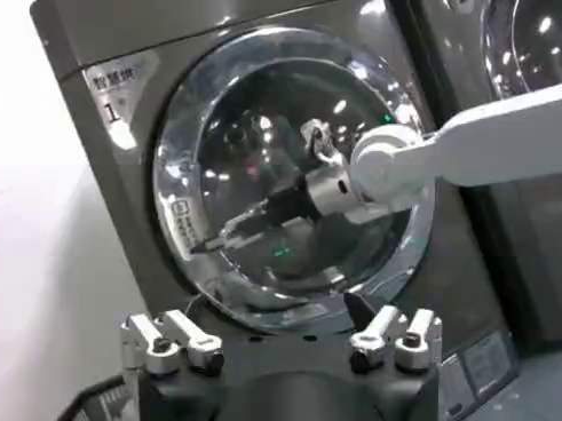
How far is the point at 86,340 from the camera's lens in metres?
1.311

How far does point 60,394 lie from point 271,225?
1.226 meters

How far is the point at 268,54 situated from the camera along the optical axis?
0.690 m

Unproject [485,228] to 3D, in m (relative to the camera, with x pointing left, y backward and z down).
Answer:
(-0.473, -0.897, 0.041)

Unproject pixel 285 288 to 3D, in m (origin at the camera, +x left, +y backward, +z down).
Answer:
(-0.007, -0.672, 0.139)

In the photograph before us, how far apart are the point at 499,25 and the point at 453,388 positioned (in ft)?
2.651

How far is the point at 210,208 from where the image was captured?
661 mm

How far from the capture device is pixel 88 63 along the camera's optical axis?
24.37 inches

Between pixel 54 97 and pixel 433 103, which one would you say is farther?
pixel 54 97

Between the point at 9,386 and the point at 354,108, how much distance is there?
1.416 metres

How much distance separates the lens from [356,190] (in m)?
0.499

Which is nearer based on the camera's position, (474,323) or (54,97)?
(474,323)

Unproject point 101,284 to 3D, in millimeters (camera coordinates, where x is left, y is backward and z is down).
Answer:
(661, -1346, 271)

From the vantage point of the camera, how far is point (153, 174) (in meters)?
0.621

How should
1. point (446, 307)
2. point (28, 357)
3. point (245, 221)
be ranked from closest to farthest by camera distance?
point (245, 221) → point (446, 307) → point (28, 357)

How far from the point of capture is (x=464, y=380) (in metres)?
0.799

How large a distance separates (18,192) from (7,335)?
1.626 ft

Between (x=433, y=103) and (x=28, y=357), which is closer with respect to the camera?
(x=433, y=103)

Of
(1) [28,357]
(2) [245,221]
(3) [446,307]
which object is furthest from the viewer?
(1) [28,357]

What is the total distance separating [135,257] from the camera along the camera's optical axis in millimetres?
620

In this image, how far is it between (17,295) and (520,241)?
152.0 cm

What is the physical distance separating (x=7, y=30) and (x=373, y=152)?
149.1 centimetres

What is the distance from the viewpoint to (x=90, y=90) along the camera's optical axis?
0.617 metres
